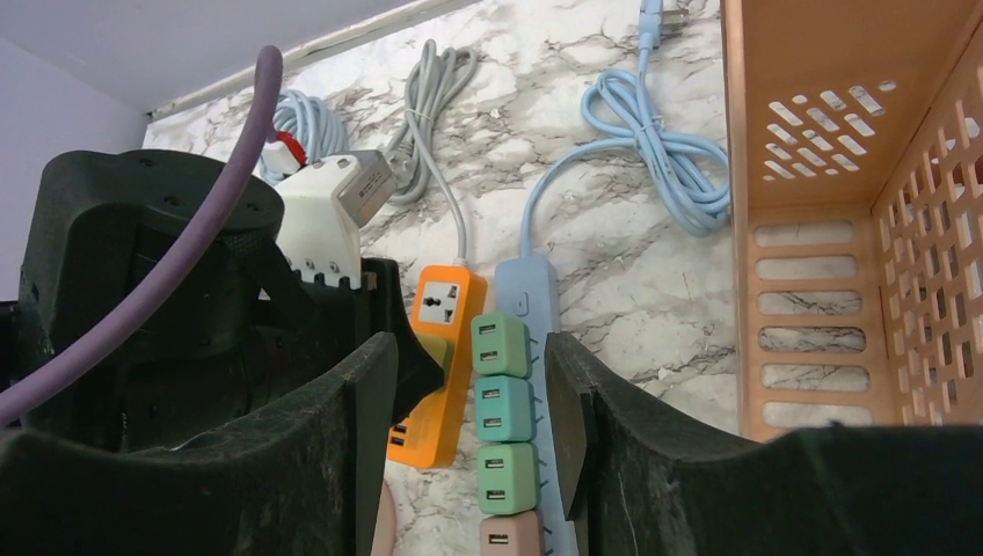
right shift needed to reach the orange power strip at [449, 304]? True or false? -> false
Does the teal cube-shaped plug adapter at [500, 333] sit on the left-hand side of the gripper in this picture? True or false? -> false
